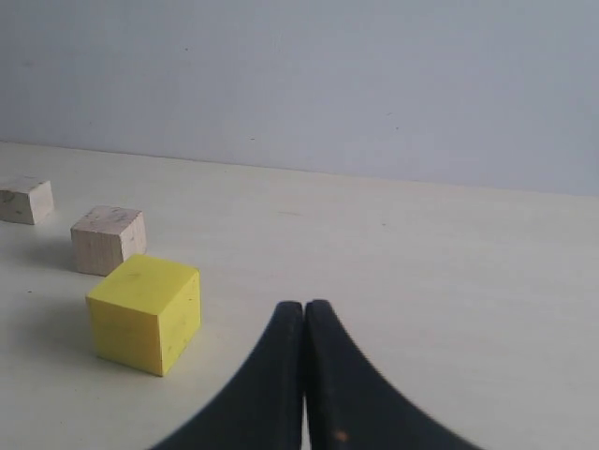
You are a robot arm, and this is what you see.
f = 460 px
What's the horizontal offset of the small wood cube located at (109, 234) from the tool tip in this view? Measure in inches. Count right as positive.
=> -6.8
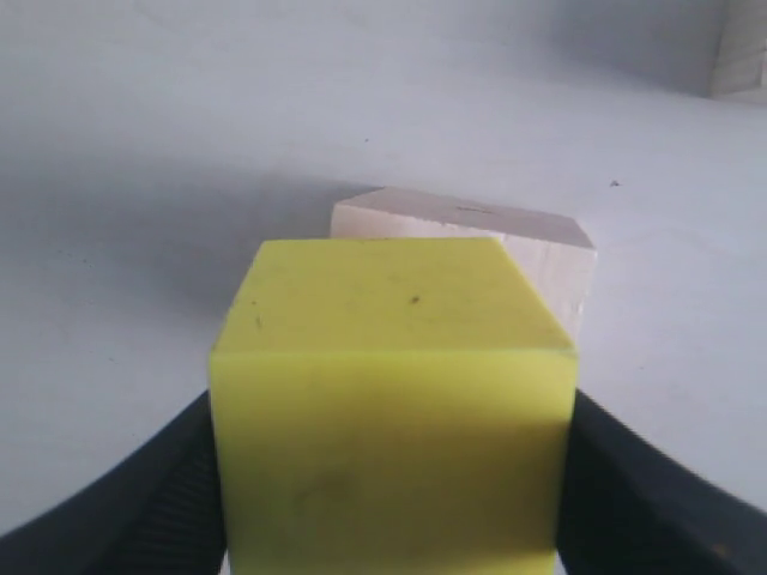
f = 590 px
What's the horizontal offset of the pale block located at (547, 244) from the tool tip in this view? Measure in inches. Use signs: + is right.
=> 1.9
